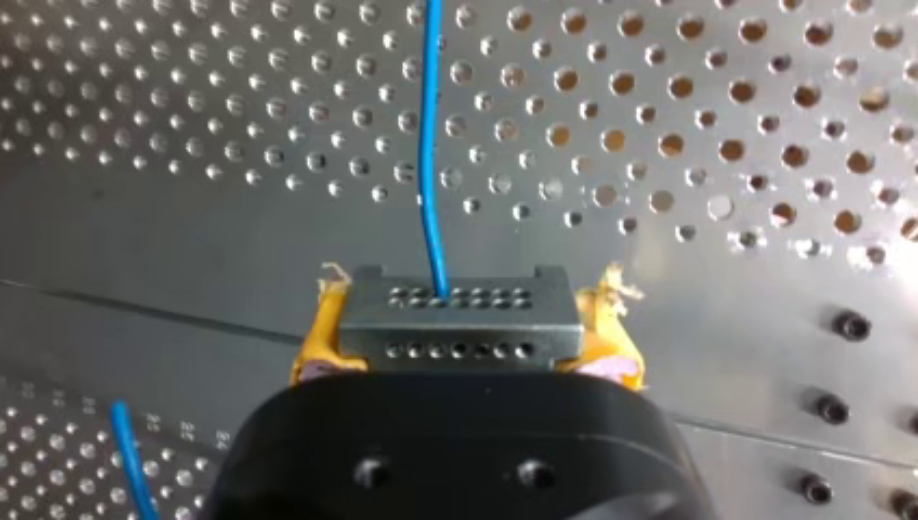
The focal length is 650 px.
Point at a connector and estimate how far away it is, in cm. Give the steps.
Pixel: (455, 310)
Edges: (341, 318), (579, 318)
Size in the image = 579 - 341 = 238 px
Physical size ~ 4.2 cm
Depth = focal length * physical size / size in the image = 650 * 4.2 / 238 = 11.5 cm
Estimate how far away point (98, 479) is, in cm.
33.7
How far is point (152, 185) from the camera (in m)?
0.30
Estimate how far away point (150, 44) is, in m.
0.29
